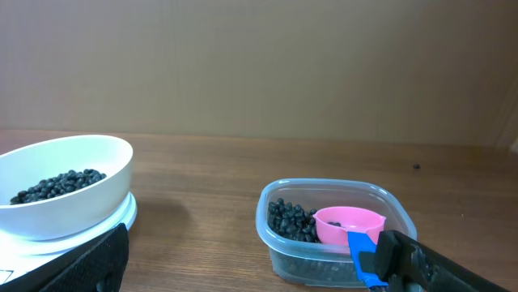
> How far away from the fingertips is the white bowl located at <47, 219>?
26.4 cm.
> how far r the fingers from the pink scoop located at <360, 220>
26.0 cm.
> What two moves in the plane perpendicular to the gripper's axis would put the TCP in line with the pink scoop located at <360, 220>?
12.4 cm right, then 14.1 cm down.
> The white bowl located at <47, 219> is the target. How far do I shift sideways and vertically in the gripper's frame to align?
20.7 cm left, then 10.2 cm down.
